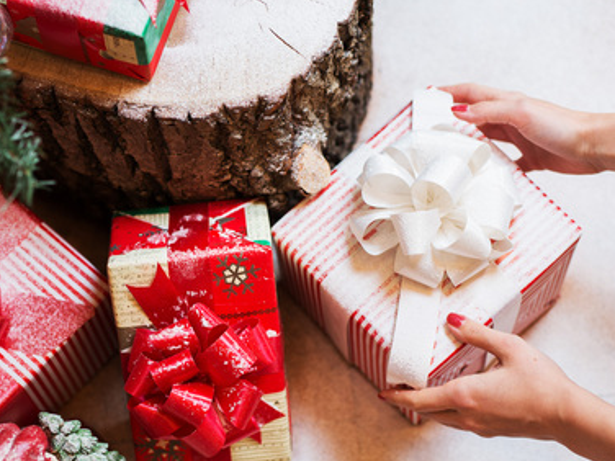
the gift box at (404,268) width, estimated: 18.3 centimetres
